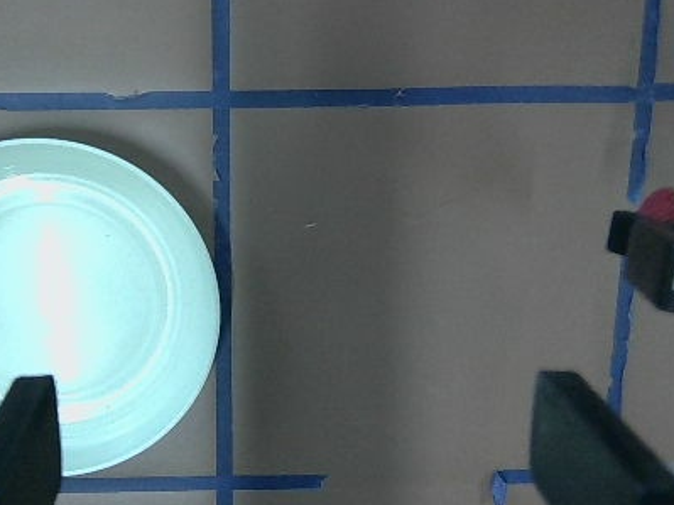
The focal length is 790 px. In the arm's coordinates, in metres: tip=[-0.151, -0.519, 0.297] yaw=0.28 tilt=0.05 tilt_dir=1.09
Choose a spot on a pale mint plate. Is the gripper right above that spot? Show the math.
Pale mint plate: at (32, 257)
Where the gripper would land: (252, 183)
Gap right in the picture ≈ -0.126 m
Gap up in the picture ≈ -0.040 m
Picture right, in the arm's axes = (cos(yaw), sin(yaw)) = (cos(0.28), sin(0.28)) = (0.961, 0.276)
Picture up, in the arm's axes = (-sin(yaw), cos(yaw)) = (-0.276, 0.961)
Move = gap right × picture right + gap up × picture up = -0.126 × (0.961, 0.276) + (-0.040) × (-0.276, 0.961) = (-0.110, -0.073) m
New position = tip + move = (-0.151, -0.519) + (-0.110, -0.073) = (-0.261, -0.592) m
Distance to move = √((-0.110)² + (-0.073)²) = 0.132 m
Lined up (within 0.02 m)? 0.132 ≥ 0.02, so no
